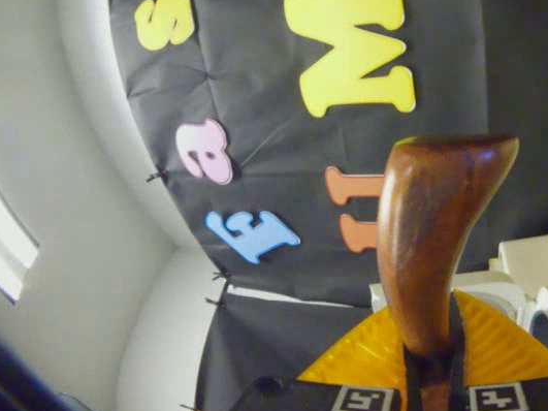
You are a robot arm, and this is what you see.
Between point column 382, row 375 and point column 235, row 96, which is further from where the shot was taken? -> Point column 235, row 96
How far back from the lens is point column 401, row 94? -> 65.9 cm
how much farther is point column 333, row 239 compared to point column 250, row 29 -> 23.4 cm
